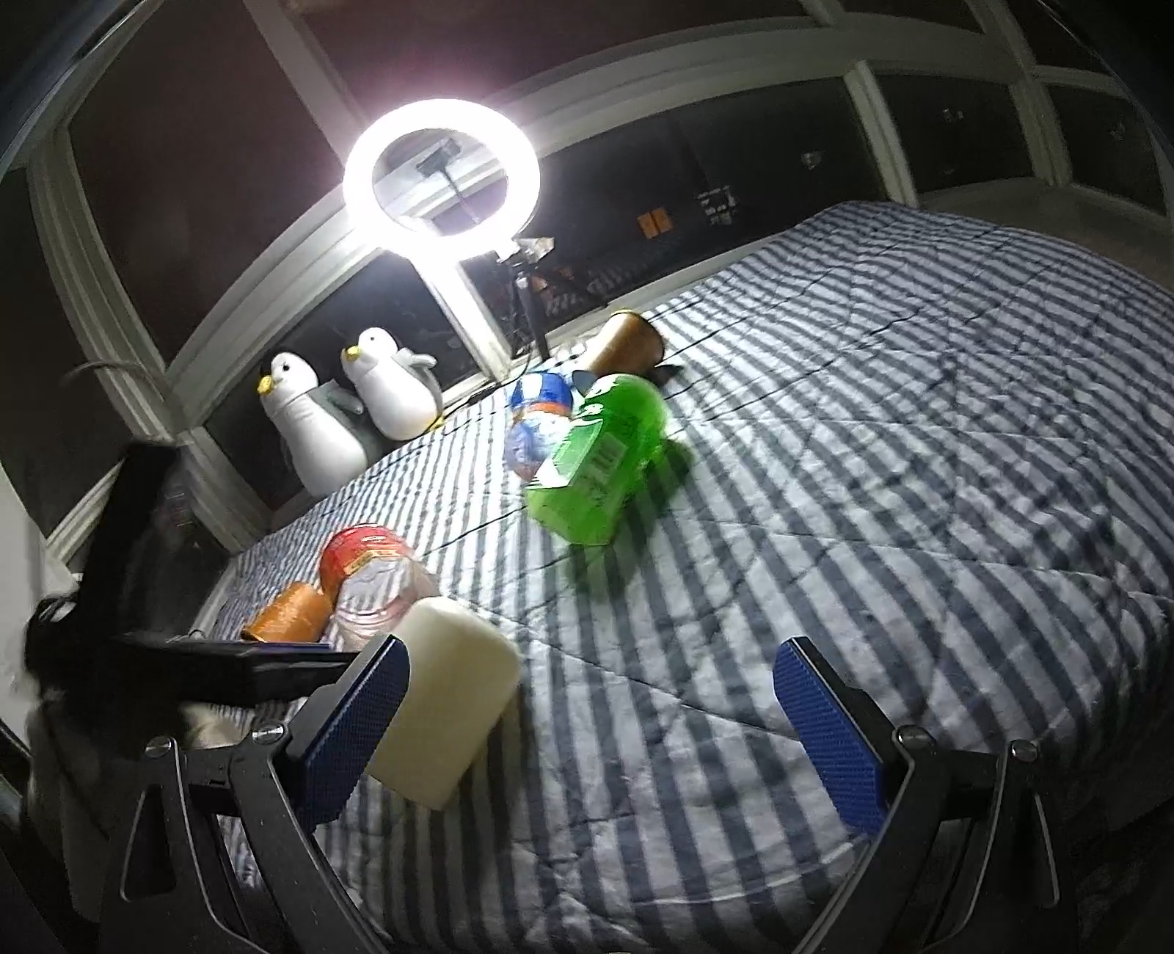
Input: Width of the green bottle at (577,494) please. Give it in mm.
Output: about 59 millimetres
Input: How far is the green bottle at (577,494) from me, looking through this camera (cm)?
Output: about 27.1 centimetres
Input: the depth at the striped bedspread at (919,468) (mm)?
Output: about 210 millimetres
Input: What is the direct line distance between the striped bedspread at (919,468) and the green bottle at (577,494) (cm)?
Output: about 20.7 centimetres
